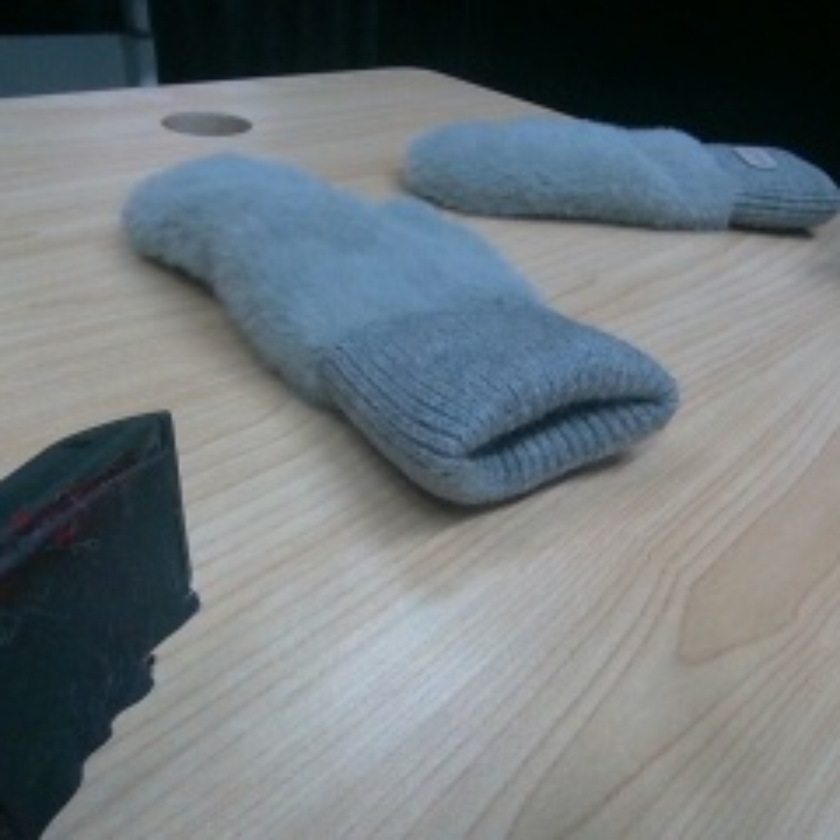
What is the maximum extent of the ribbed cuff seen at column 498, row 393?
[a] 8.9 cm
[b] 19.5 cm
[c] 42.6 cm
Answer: [a] 8.9 cm
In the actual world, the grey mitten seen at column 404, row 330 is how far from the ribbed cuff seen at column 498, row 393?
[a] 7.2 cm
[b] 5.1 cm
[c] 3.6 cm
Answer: [c] 3.6 cm
